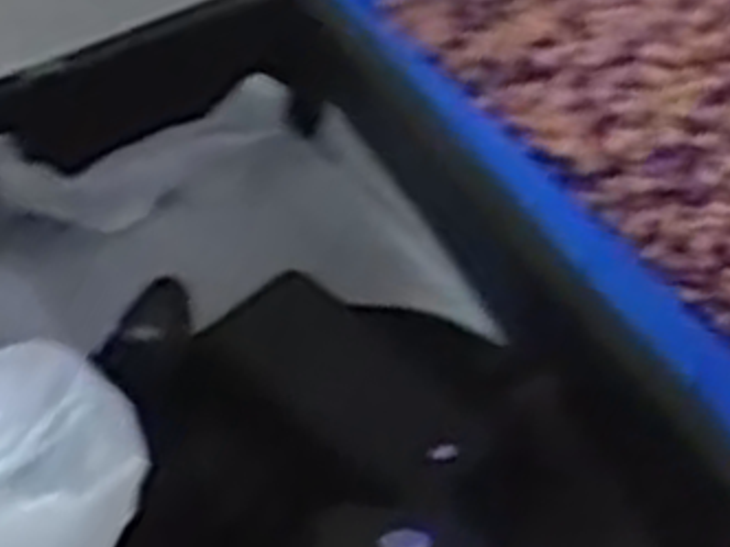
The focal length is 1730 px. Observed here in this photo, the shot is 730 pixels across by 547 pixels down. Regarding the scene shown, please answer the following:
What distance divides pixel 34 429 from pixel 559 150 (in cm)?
107.5

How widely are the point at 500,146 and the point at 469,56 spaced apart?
0.159m

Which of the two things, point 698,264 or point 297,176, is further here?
point 698,264

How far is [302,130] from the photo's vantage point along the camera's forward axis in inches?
36.87

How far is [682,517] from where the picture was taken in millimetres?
708

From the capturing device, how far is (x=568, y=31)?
1.571m

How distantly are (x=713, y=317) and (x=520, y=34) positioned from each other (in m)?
0.384

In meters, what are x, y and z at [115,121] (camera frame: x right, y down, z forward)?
(-0.133, -0.081, 0.913)

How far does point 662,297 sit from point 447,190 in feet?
1.698

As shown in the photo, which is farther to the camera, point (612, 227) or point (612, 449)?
point (612, 227)

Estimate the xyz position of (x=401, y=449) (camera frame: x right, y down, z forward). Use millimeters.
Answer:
(17, 83, 819)

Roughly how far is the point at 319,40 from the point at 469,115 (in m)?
0.616

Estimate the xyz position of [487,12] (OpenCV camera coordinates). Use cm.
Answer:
(11.5, -24.7, 162.5)

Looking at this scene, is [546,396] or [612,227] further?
[612,227]

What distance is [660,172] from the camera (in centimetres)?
144.5

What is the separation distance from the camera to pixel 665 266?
1374 millimetres

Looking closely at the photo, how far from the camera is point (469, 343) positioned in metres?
0.850

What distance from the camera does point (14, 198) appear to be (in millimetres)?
893

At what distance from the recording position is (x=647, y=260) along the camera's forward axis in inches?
53.83

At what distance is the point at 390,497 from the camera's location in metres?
0.795

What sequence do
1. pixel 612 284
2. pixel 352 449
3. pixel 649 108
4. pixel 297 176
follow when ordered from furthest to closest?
pixel 649 108, pixel 612 284, pixel 297 176, pixel 352 449

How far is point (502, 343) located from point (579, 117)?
68.8 centimetres

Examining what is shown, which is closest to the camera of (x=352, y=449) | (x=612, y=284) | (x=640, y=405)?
(x=640, y=405)
